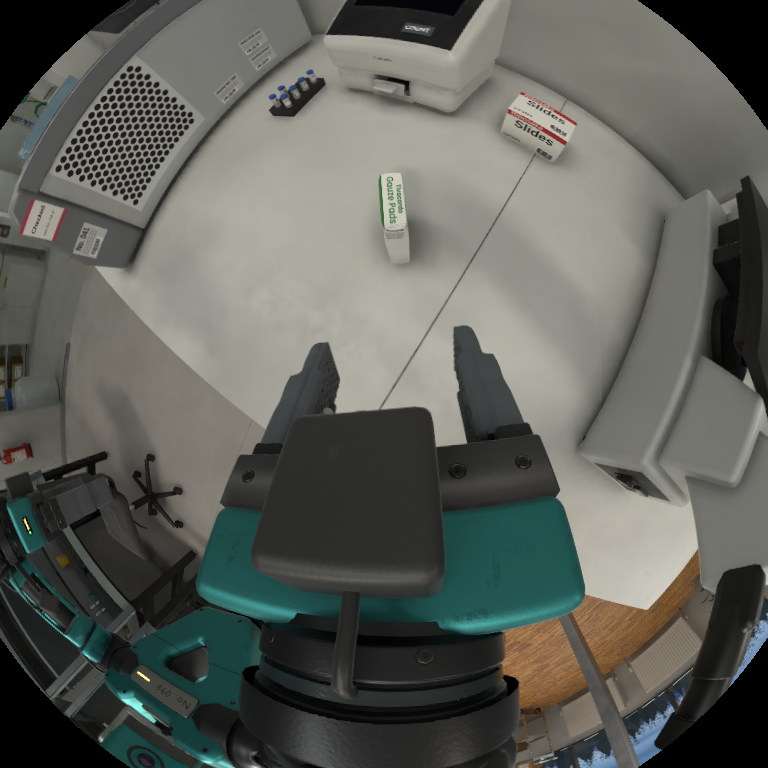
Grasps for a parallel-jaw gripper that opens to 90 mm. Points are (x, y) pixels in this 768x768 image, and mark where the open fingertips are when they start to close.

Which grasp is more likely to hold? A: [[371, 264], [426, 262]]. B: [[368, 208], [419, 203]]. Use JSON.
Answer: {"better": "B", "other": "misses"}

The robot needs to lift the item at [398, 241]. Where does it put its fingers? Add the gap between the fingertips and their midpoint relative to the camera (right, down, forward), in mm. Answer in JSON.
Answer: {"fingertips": [[372, 216], [416, 212]], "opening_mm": 47, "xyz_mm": [11, -180, 256]}

